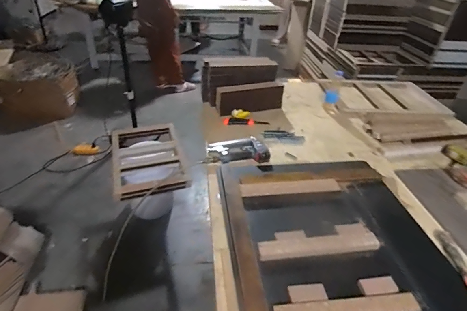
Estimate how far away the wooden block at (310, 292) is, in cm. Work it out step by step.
Opposite edges: (288, 295), (326, 291)
Physical size: about 8.2 cm
Size in the image = sqrt((326 - 288)^2 + (295 - 291)^2) = 38 px
Focal length: about 300 px
Depth = focal length * physical size / size in the image = 300 * 8.2 / 38 = 64.7 cm
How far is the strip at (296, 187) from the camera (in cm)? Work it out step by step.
Opposite edges: (240, 190), (339, 185)
Physical size: about 30.7 cm
Size in the image = sqrt((339 - 240)^2 + (190 - 185)^2) = 99 px
Depth = focal length * physical size / size in the image = 300 * 30.7 / 99 = 93.0 cm
